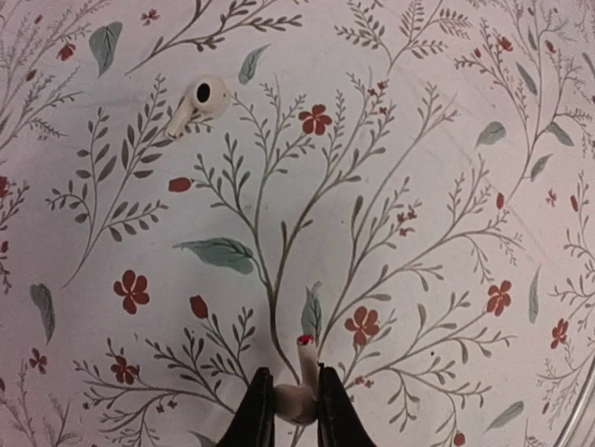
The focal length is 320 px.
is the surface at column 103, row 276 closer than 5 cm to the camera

no

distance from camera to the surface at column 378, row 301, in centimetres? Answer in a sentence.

In camera coordinates, the surface at column 378, row 301 has a depth of 12.5 cm.

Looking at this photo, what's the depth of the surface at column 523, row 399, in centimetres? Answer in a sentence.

The surface at column 523, row 399 appears at a camera distance of 12.8 cm.

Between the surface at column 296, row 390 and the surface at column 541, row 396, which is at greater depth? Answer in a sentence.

When the surface at column 296, row 390 and the surface at column 541, row 396 are compared by camera distance, the farther is the surface at column 541, row 396.

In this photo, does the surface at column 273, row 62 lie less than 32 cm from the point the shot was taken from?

yes

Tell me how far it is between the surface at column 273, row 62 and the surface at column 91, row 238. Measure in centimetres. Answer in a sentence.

The distance of the surface at column 273, row 62 from the surface at column 91, row 238 is about 11.1 cm.

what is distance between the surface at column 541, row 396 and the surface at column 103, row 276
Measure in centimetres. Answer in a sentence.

The surface at column 541, row 396 and the surface at column 103, row 276 are 24.3 cm apart.

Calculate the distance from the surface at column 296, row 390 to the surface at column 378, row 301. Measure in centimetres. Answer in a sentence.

In the real scene, the surface at column 296, row 390 and the surface at column 378, row 301 are separated by 6.0 cm, point to point.

